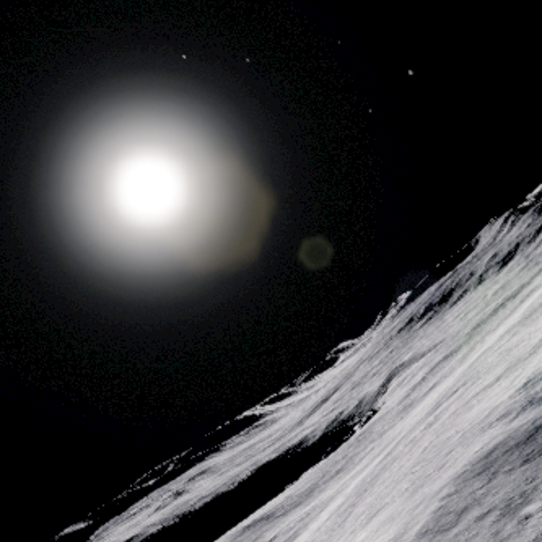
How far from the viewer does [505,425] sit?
16.2 meters

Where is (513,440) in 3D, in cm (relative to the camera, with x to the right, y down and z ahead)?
(727, 507, 1449)

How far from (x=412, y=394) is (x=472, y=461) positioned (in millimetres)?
60488

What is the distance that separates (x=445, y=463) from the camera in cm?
1788

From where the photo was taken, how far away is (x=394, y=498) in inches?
765

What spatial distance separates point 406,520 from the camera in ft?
50.4

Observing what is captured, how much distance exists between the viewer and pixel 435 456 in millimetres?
20264

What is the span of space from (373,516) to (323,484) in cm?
4435

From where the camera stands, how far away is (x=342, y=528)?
24.3 metres

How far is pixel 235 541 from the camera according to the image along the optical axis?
6500 centimetres

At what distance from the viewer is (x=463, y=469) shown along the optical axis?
15.1 metres

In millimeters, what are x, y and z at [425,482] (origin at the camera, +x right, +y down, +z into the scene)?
(5561, 7516, 17735)

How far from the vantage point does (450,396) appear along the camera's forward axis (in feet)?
103

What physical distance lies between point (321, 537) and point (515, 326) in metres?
22.1

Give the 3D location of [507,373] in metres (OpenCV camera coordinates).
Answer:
(11.63, 5.06, 23.85)

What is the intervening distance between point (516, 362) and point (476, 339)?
2126 inches
